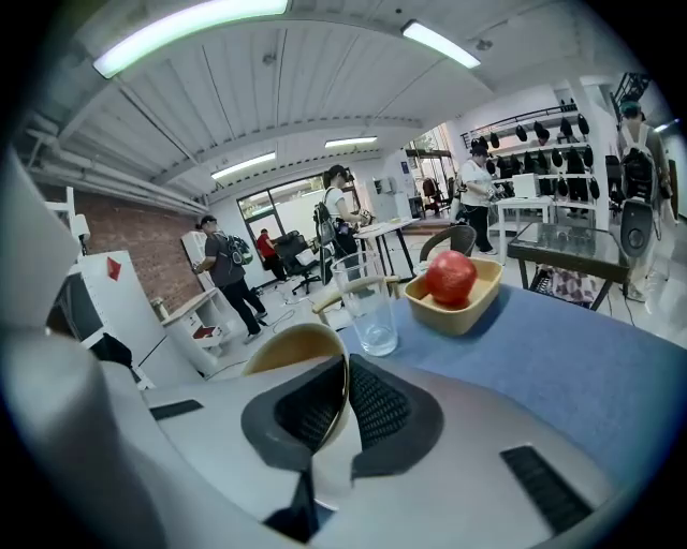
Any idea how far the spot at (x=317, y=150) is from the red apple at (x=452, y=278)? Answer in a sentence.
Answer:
The distance is about 15.4ft.
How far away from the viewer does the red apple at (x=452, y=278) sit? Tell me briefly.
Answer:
Looks like 0.7ft.
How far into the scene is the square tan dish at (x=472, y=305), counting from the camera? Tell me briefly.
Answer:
Approximately 0.6ft.
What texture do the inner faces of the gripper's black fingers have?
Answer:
They have a bumpy, grid-like texture.
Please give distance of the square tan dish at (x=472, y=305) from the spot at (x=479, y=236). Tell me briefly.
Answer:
Looks like 9.0ft.
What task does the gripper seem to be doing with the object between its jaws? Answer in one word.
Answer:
Grasping
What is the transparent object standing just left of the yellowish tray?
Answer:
It is an empty clear drinking glass.
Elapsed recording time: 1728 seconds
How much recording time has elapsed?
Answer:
The elapsed recording time is 1728 seconds.
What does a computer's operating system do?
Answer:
It manages the computer's hardware and lets other programs run on it.
